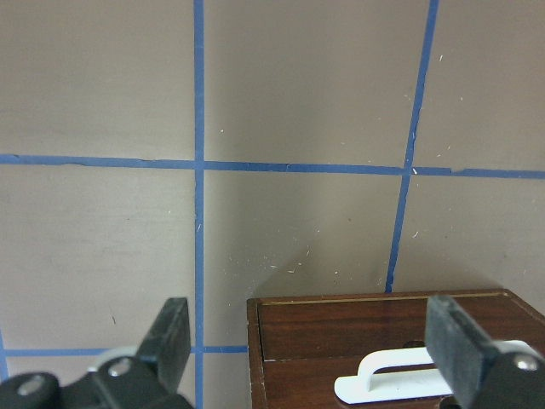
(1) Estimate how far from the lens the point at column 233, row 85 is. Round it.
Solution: 42 centimetres
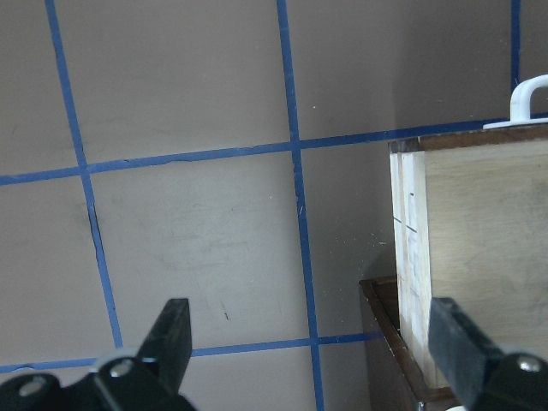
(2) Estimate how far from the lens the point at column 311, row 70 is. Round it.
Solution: 42 centimetres
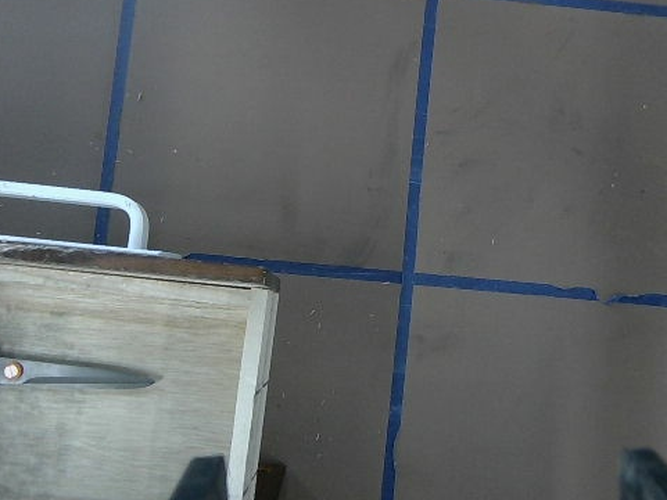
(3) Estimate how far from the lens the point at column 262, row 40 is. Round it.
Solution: 52 centimetres
